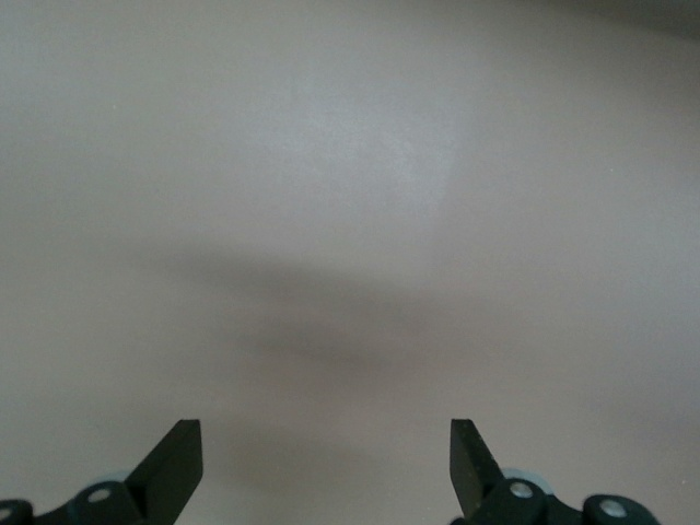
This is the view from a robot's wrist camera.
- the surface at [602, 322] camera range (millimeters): 517
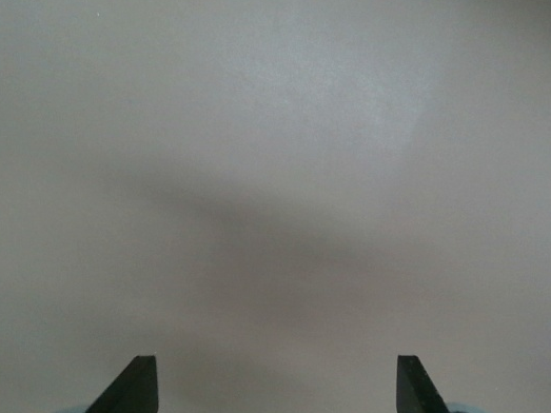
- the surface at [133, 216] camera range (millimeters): 505
